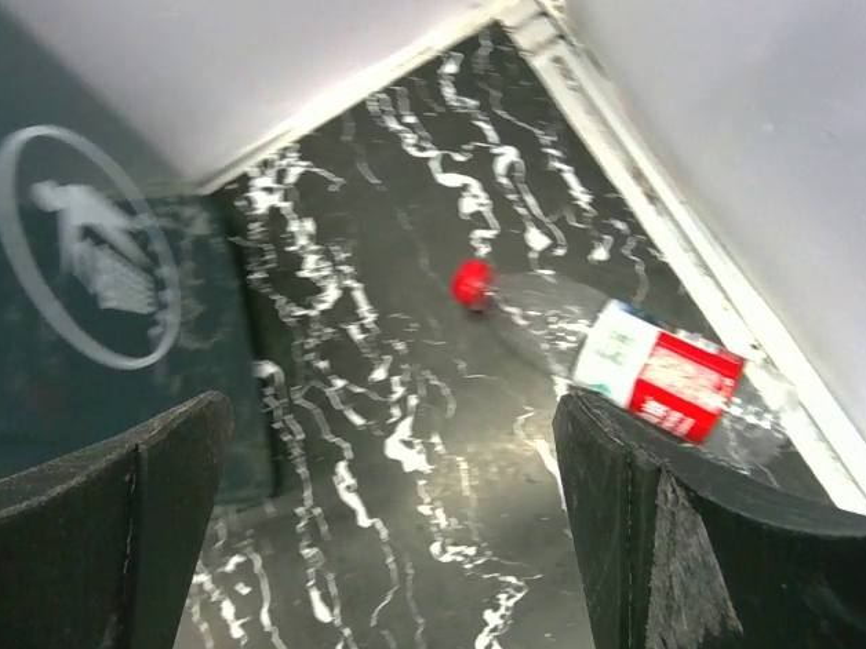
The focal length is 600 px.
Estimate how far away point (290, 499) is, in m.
0.459
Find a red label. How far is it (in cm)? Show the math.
Position in the image: (684, 385)
Opposite edges: (644, 364), (724, 404)
Size in pixels = √((724 − 644)² + (404 − 364)²) = 89 px
Real size ≈ 5.0 cm
Depth = focal length × real size ÷ size in pixels = 600 × 5.0 ÷ 89 = 33.7 cm
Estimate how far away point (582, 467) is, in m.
0.127
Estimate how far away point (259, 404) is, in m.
0.471
